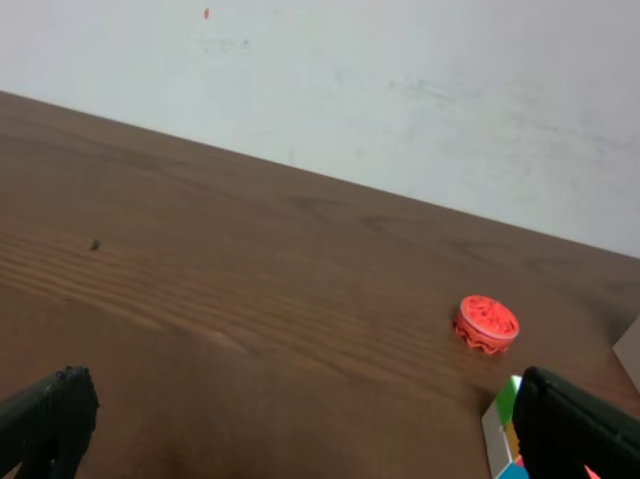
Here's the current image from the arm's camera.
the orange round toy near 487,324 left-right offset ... Right: 6.3 inches.
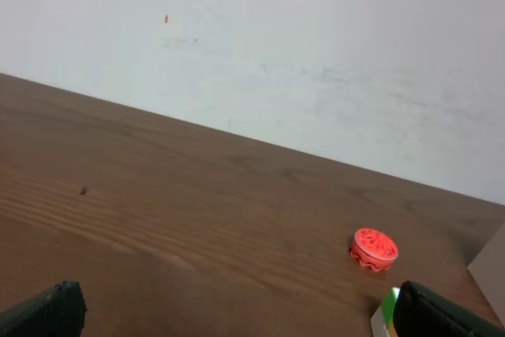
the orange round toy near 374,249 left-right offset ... Right: 6.3 inches.
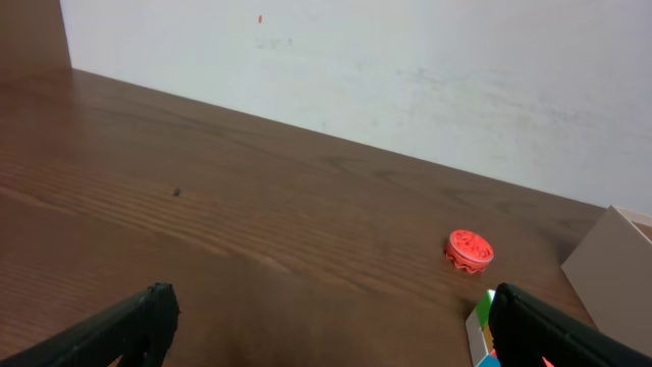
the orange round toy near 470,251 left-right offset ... Right: 6.4 inches.
